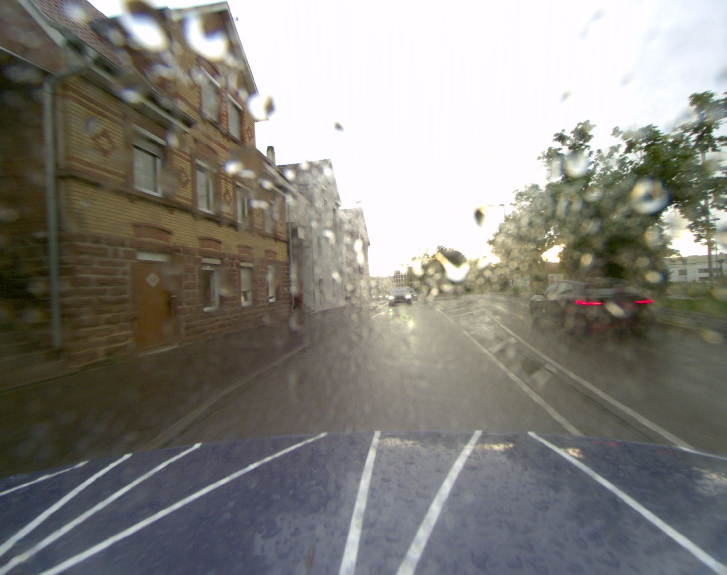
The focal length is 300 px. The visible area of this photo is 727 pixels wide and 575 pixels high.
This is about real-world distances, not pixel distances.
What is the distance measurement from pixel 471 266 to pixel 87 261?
74396 millimetres

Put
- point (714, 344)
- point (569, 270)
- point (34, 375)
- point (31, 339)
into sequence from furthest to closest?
1. point (569, 270)
2. point (714, 344)
3. point (31, 339)
4. point (34, 375)

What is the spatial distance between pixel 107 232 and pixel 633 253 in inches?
647

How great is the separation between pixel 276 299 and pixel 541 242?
2368cm

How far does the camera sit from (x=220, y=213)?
31.5 ft

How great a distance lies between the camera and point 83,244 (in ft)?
18.9

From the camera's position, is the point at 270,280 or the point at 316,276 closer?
the point at 270,280

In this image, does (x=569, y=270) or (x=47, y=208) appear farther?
(x=569, y=270)

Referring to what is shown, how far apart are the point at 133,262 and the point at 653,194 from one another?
52.6 feet

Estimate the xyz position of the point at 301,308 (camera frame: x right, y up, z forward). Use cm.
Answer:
(-313, -105, 1562)

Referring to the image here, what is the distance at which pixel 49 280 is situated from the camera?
18.0 ft

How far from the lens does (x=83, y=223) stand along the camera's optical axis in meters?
5.84

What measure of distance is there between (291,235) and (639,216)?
53.5 feet

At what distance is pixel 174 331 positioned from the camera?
7758 millimetres

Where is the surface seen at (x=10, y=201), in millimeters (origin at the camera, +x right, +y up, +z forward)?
(-6382, 1554, 5743)

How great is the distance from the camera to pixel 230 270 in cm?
990

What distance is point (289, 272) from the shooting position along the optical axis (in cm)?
1435

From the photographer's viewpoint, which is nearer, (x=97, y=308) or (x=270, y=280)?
(x=97, y=308)

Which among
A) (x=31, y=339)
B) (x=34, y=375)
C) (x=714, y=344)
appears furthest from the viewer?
(x=714, y=344)

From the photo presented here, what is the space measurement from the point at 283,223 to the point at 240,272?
13.6 ft

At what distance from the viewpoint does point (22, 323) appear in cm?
572

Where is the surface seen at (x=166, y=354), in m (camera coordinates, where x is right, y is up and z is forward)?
(-4.75, -1.61, 7.55)

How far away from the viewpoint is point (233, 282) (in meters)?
10.0
